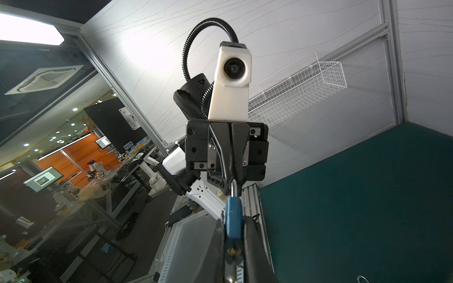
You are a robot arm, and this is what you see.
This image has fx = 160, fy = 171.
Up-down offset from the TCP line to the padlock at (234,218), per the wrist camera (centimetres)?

1.2 cm up

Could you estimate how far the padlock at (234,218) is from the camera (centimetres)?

8.5 cm

